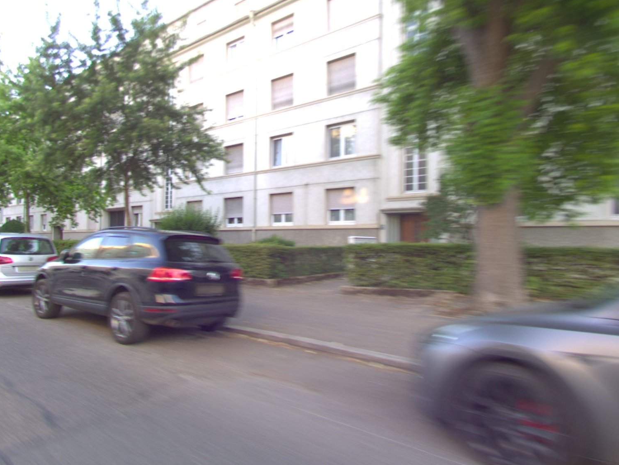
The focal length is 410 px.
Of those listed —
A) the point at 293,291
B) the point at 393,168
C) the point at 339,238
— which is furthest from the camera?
the point at 339,238

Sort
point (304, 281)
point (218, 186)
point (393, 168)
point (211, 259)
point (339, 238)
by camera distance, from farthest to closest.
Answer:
point (218, 186) > point (339, 238) > point (393, 168) > point (304, 281) > point (211, 259)

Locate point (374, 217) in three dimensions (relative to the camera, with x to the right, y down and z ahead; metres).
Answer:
(2.78, -0.63, 18.31)

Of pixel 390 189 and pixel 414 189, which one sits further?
pixel 414 189

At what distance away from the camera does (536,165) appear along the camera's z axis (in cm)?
721

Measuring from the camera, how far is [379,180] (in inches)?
722

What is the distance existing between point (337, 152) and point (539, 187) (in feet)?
39.3

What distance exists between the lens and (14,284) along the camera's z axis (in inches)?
391

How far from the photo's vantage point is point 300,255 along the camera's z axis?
13694 mm

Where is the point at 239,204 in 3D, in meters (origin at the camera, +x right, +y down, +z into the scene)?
(-4.01, -1.54, 23.36)

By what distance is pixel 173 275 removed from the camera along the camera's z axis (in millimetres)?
5585

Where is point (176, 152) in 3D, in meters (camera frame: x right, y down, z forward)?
(-4.76, -2.79, 14.34)

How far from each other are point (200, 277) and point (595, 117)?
730 centimetres

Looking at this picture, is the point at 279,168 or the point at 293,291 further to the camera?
the point at 279,168

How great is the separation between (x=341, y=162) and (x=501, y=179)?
12.4 m

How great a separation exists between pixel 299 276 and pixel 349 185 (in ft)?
22.3

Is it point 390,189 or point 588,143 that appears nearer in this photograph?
point 588,143

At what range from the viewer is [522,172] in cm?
741

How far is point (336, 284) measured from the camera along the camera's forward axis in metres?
13.2

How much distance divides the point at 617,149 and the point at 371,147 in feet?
37.4

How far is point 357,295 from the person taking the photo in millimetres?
10379

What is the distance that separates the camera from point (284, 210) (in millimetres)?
21467

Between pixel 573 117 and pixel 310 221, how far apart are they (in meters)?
12.9
